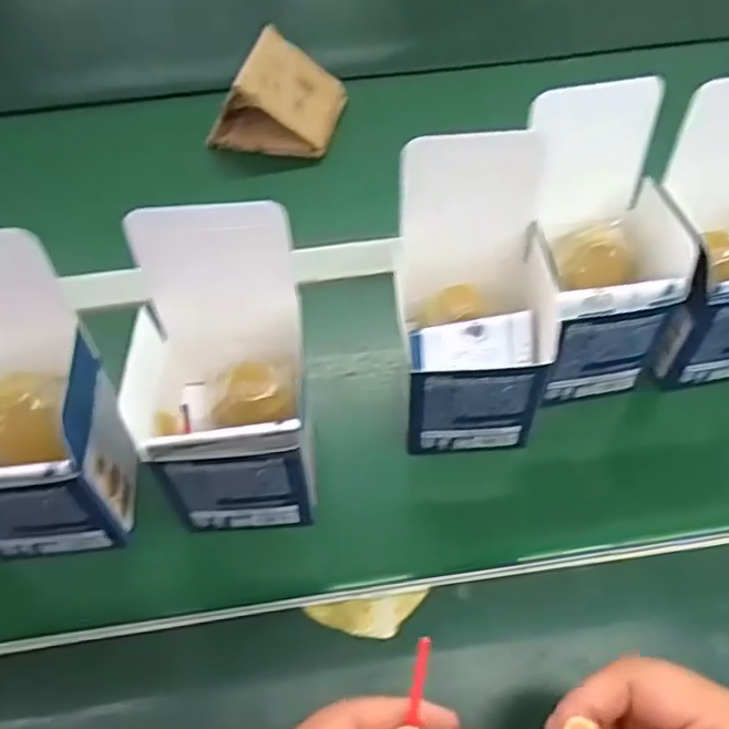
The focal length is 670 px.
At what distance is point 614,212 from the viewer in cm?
43.4

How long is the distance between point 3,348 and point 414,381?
23.3 cm

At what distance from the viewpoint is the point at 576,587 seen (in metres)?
0.381

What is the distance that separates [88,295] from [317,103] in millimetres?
367

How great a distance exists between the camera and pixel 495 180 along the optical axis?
1.261ft

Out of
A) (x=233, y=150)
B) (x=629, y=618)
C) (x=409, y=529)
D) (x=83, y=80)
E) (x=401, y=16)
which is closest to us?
(x=629, y=618)

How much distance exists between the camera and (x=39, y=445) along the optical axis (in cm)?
37.9

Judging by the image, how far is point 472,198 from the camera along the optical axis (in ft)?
1.279

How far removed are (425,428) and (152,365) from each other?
16.9 centimetres

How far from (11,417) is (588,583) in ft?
1.101

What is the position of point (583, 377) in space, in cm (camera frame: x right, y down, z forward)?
(14.8, 0.9, 45.3)

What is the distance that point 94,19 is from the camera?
740 mm

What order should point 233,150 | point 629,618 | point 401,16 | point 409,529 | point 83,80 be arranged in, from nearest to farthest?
point 629,618 → point 409,529 → point 233,150 → point 83,80 → point 401,16

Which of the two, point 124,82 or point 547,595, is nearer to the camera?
point 547,595

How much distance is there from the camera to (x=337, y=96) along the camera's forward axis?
0.669 m

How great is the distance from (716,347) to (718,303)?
0.053 m

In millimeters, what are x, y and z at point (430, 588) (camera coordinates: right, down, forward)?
(38, 130, 389)

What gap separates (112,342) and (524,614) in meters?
0.284

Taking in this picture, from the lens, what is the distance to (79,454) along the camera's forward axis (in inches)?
13.54

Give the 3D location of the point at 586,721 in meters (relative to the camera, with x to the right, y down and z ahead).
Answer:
(0.086, 0.138, 0.258)

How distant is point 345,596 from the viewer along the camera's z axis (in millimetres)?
393

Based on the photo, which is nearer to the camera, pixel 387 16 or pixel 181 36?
pixel 181 36
